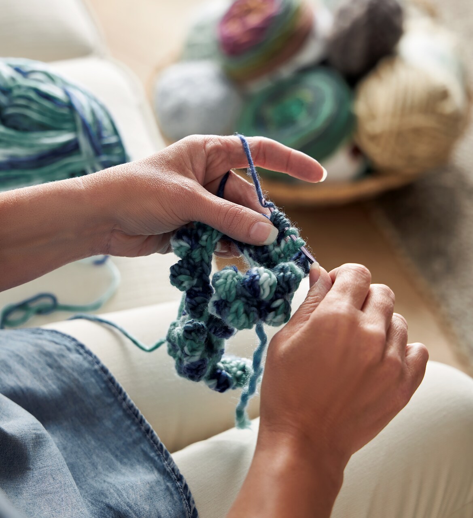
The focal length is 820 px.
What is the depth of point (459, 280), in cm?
101.4
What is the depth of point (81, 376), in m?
0.661
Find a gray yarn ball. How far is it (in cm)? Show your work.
Position in the image: (196, 100)
Edges: (154, 95), (241, 105)
Size in the image = √((241 - 154)² + (105 - 95)²) = 88 px
Real size ≈ 11.5 cm
Depth = focal length · real size / size in the image = 820 · 11.5 / 88 = 107.2 cm
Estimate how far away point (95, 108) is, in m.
0.810
